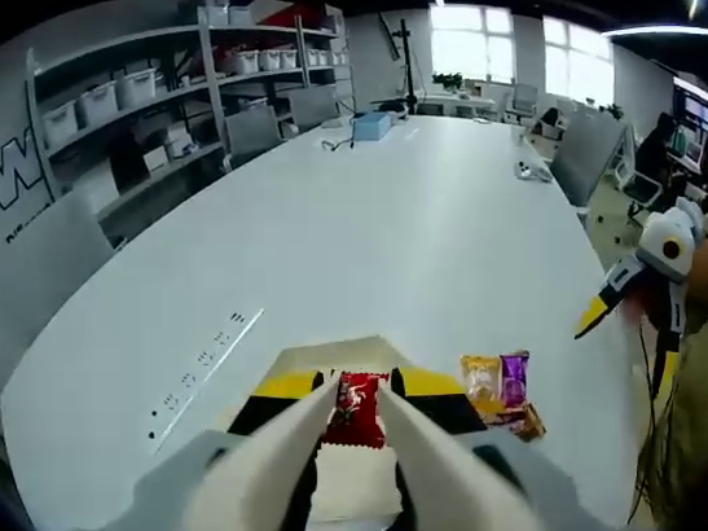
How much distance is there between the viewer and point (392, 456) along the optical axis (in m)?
0.214

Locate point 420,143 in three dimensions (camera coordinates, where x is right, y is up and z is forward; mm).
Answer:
(263, 481, 983)

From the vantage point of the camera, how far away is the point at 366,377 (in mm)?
130

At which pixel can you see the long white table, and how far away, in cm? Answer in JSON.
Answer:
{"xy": [413, 223], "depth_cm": 52.8}

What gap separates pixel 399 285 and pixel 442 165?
0.538 metres

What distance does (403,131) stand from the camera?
116.1 centimetres

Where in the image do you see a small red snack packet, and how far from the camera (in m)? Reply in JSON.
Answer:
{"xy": [355, 408], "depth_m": 0.120}

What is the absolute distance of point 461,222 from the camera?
1.699 ft

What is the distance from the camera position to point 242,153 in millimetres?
2010

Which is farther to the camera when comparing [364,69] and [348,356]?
[364,69]

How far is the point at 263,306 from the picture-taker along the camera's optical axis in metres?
0.396

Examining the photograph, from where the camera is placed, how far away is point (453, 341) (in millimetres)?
315

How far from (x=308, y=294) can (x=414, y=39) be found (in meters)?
5.348

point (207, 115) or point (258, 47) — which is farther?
point (258, 47)

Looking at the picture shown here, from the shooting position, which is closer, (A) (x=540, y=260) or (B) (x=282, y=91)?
(A) (x=540, y=260)

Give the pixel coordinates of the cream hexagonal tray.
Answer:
[351,492]

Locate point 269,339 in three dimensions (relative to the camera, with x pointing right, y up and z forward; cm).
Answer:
(-11.2, -10.1, 34.6)

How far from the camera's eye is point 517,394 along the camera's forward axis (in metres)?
0.229

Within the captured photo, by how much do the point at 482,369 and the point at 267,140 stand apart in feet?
7.899

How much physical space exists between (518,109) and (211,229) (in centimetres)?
474.5
